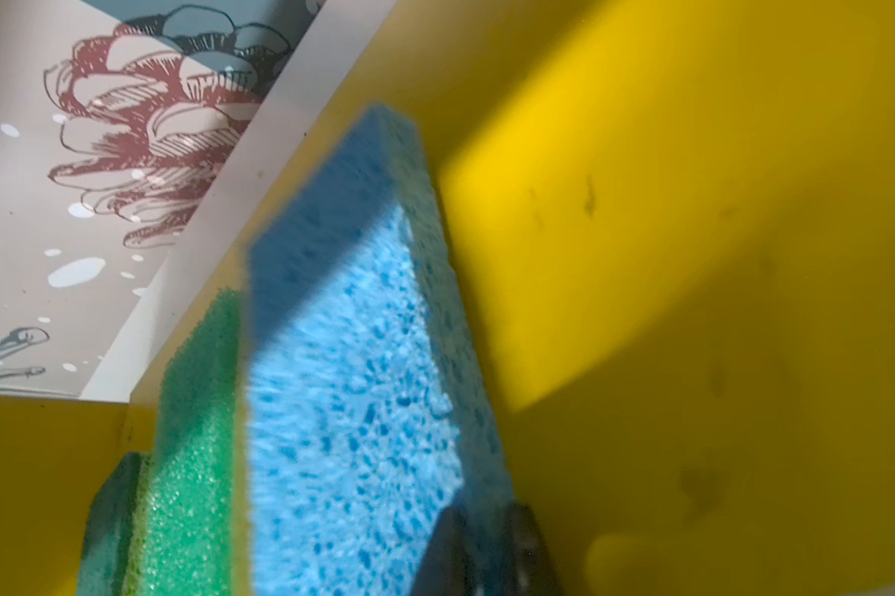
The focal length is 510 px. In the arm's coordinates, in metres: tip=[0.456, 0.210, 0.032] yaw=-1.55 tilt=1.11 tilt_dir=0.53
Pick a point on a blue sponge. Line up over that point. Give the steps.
Blue sponge: pixel (369, 430)
Going straight down, the gripper lands at: (487, 531)
Gap right in the image ~ -0.026 m
Gap up in the image ~ 0.018 m
Image right, in the arm's axes = (cos(yaw), sin(yaw)) = (cos(-1.55), sin(-1.55)) = (0.021, -1.000)
Image up, in the arm's axes = (-sin(yaw), cos(yaw)) = (1.000, 0.021)
Move = gap right * image right + gap up * image up = -0.026 * (0.021, -1.000) + 0.018 * (1.000, 0.021) = (0.017, 0.026) m
New position = tip + move = (0.456, 0.210) + (0.017, 0.026) = (0.473, 0.236) m
Length of the move = sqrt(0.017**2 + 0.026**2) = 0.031 m
Lined up before the move (within 0.02 m)? 0.031 >= 0.02, so no
